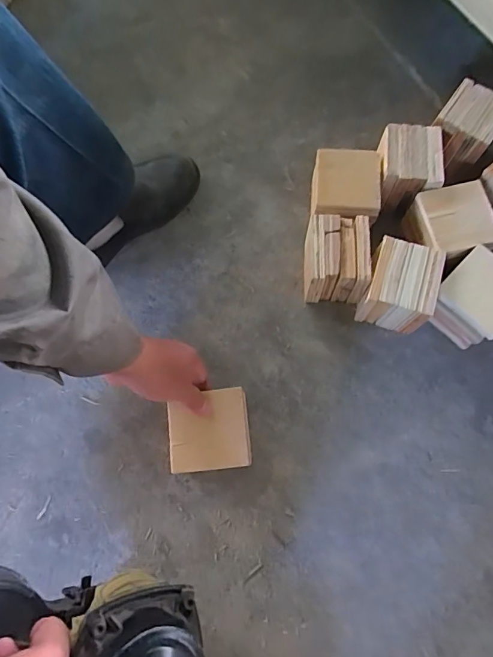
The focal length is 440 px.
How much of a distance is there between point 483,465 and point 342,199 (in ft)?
1.32

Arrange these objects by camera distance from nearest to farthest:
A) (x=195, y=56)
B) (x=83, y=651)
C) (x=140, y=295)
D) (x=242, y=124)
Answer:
1. (x=83, y=651)
2. (x=140, y=295)
3. (x=242, y=124)
4. (x=195, y=56)

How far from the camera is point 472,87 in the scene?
26.60 inches

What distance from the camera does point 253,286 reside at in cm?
65.9

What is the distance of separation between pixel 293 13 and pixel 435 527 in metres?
0.95

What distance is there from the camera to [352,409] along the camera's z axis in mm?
601

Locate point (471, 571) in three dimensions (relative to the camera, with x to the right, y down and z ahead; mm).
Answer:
(278, 300, 545)

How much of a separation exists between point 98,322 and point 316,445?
0.34m

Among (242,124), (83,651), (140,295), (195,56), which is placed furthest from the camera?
(195,56)

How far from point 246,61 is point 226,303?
1.636 ft

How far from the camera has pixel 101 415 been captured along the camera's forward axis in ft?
1.99

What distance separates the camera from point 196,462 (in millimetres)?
516

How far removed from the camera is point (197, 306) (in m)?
0.65

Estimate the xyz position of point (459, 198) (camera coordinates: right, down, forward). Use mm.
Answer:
(300, -184, 622)

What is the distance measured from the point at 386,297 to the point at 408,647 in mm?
418

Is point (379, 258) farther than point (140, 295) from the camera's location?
No

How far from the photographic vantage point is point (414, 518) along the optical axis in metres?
0.56

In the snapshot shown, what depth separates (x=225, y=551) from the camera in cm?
55.7

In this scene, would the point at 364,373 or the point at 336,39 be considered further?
the point at 336,39

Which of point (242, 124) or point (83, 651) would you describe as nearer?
point (83, 651)

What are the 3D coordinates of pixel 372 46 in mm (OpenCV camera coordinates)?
(233, -522, 817)

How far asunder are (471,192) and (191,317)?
43.5 cm

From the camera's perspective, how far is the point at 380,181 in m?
0.63
